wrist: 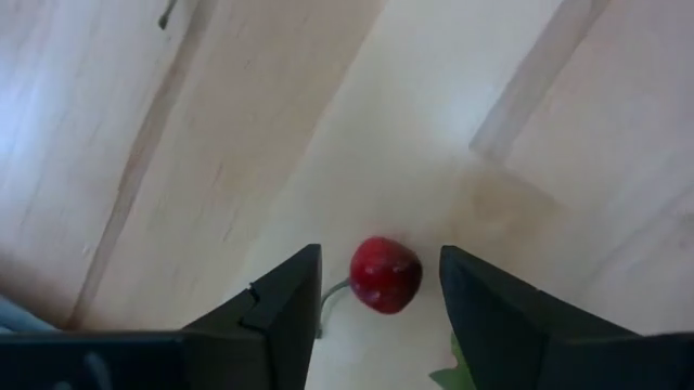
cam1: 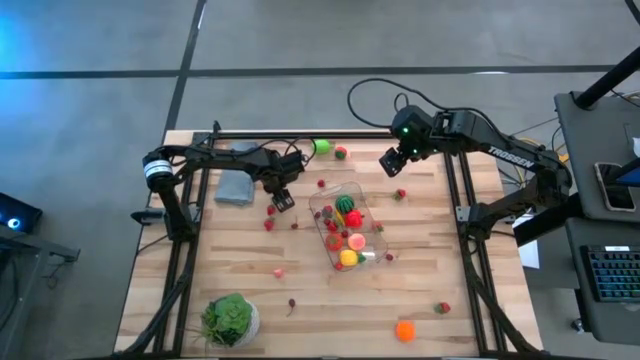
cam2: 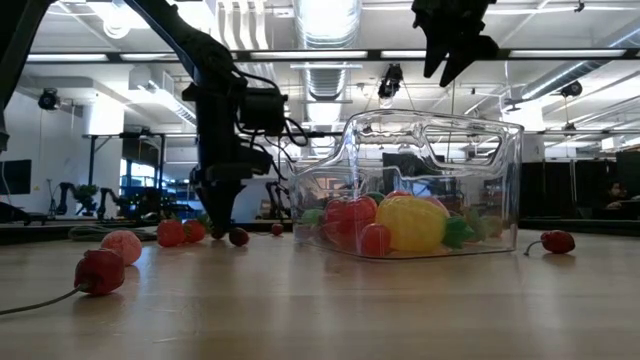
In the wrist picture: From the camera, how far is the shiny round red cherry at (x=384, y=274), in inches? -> 4.2
